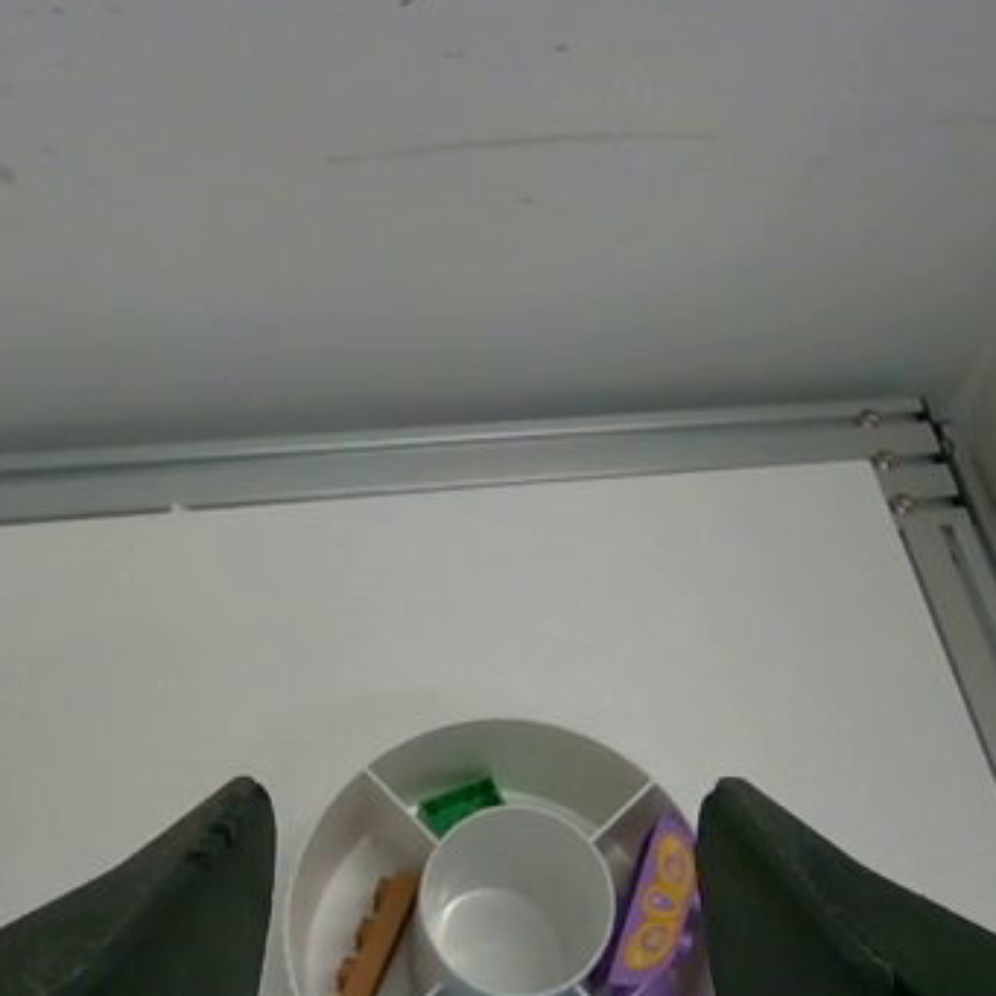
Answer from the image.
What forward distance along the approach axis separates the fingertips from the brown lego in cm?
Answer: 10.7
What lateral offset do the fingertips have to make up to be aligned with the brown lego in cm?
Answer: 4.0 to the left
